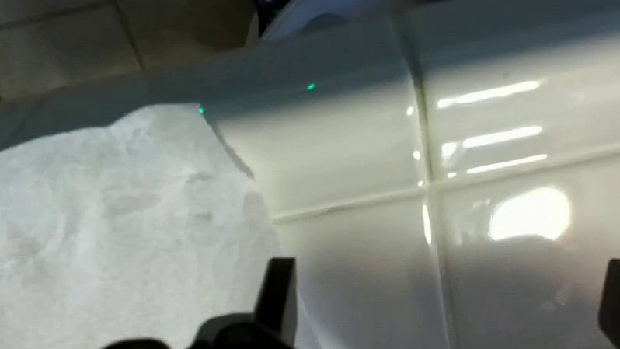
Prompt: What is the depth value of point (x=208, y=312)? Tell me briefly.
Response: Point (x=208, y=312) is at a depth of 25.1 cm.

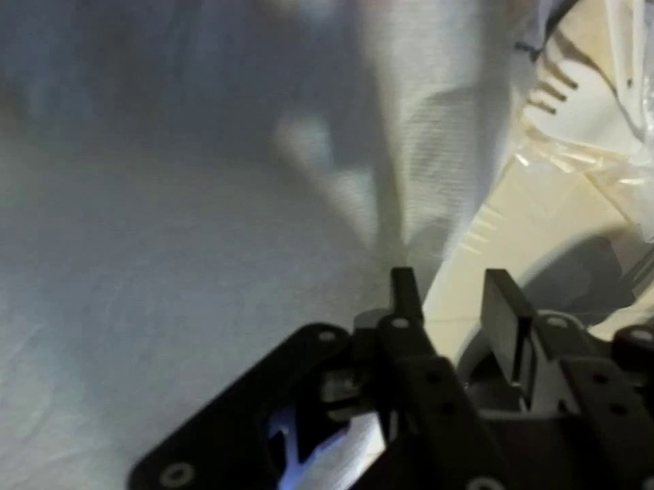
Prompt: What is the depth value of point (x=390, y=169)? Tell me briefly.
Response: Point (x=390, y=169) is at a depth of 16.9 cm.

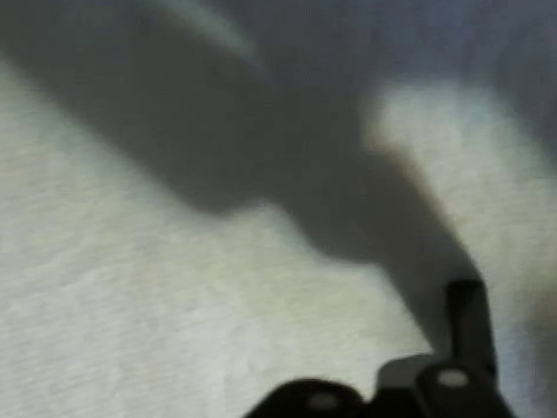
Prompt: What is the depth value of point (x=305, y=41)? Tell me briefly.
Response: Point (x=305, y=41) is at a depth of 14.4 cm.

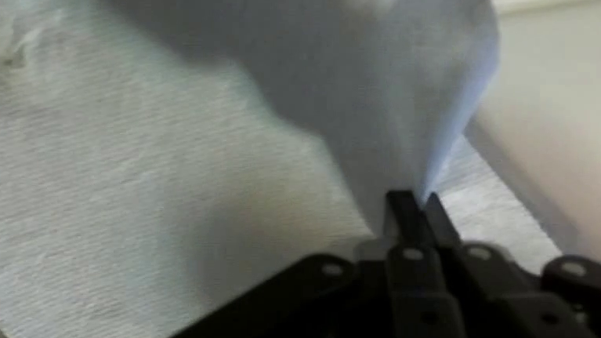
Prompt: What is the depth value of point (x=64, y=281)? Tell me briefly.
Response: Point (x=64, y=281) is at a depth of 16.3 cm.

